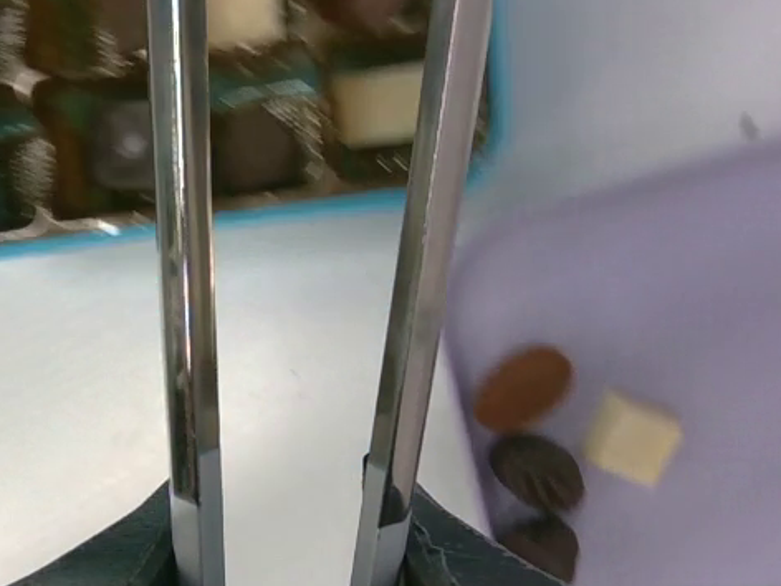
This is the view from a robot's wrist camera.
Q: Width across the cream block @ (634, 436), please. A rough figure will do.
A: 1 inch.
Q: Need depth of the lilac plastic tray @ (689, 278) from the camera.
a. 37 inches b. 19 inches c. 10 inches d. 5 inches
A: c. 10 inches
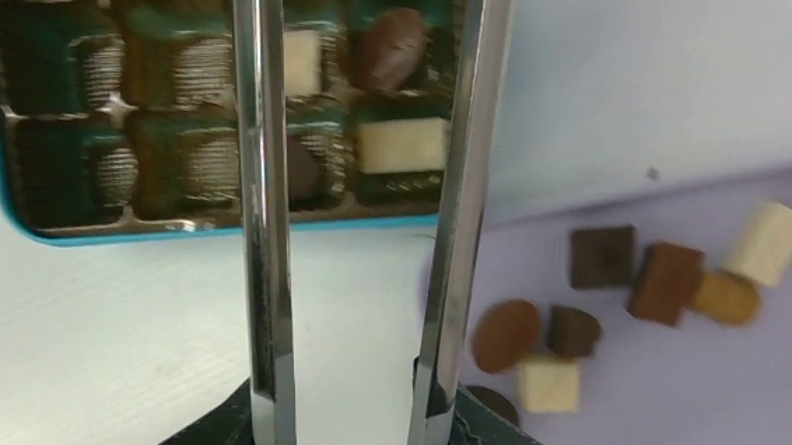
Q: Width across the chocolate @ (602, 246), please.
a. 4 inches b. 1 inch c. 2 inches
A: b. 1 inch
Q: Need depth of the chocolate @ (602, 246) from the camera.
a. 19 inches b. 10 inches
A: b. 10 inches
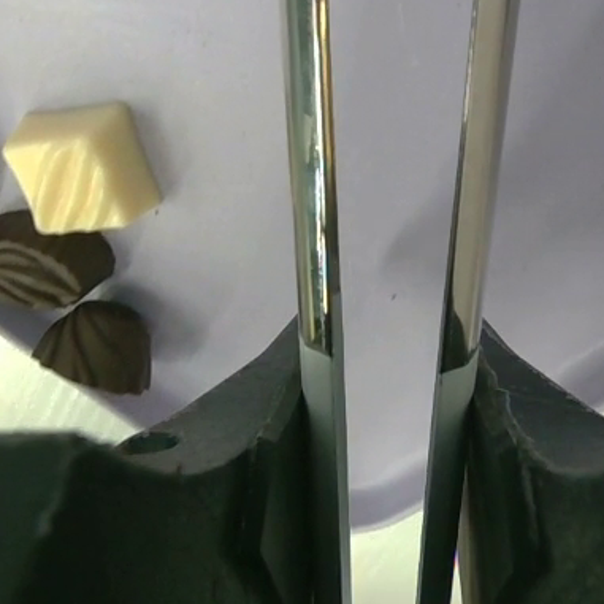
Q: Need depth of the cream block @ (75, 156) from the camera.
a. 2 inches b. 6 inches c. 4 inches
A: b. 6 inches
